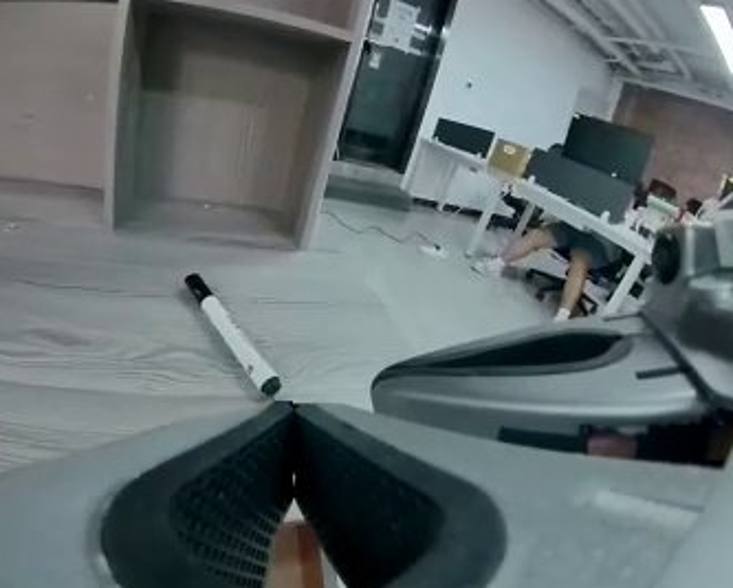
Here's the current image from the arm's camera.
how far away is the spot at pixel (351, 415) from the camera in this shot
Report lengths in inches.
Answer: Roughly 4.2 inches.
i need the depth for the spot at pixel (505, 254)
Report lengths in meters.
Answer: About 2.666 meters from the camera.
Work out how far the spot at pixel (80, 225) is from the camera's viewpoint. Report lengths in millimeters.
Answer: It's 296 millimeters away.
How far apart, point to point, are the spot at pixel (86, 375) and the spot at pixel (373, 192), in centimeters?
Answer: I'd say 307.7 centimeters.
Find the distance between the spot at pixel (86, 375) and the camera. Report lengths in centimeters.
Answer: Somewhere near 17.7 centimeters.
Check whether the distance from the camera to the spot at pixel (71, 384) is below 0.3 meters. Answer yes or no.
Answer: yes
